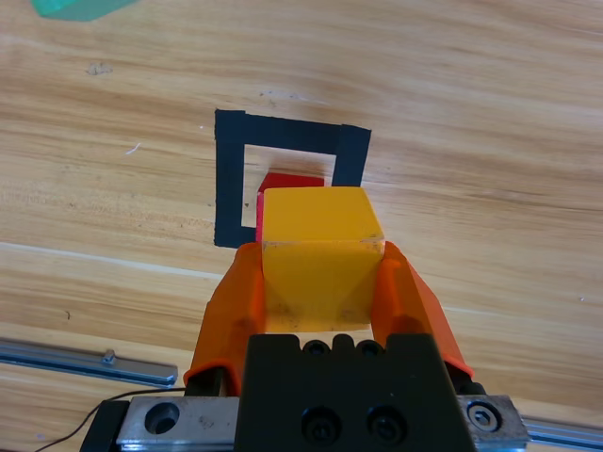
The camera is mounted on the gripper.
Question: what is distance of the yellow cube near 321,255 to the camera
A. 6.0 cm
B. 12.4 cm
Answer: B

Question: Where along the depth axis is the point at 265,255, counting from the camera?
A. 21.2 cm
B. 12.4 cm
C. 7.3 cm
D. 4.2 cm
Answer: B

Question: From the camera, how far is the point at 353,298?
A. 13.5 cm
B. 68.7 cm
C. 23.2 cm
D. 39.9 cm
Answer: A

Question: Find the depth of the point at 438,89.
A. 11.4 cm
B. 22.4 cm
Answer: B

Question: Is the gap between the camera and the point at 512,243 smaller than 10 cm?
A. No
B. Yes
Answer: A

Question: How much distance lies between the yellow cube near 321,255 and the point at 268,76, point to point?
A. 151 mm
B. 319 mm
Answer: A

